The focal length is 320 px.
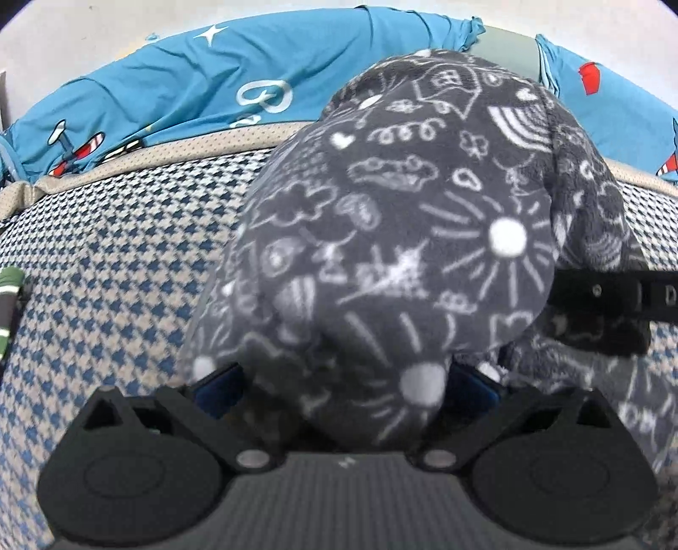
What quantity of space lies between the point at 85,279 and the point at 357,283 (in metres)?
0.28

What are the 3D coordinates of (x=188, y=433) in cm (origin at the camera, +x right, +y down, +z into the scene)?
(-4.1, 3.6, 6.8)

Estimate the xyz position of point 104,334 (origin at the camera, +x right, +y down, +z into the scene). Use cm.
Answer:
(-19.3, 3.3, 19.4)

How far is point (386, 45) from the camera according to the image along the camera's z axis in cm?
29.4

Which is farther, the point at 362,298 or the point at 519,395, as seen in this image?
the point at 362,298

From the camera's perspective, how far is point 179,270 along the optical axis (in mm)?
233

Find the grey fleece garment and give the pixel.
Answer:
(382, 237)

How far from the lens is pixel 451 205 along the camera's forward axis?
0.11 metres

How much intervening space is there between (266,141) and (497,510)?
1.296 ft

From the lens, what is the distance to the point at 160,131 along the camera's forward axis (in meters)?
0.34

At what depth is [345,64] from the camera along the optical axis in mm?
311

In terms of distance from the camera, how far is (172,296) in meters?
0.22

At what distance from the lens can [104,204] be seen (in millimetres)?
294

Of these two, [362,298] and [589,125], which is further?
[589,125]

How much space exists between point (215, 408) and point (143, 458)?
0.170 feet

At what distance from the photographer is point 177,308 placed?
0.693ft

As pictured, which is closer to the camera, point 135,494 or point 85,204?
point 135,494

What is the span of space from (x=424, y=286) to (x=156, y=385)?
17.8 centimetres
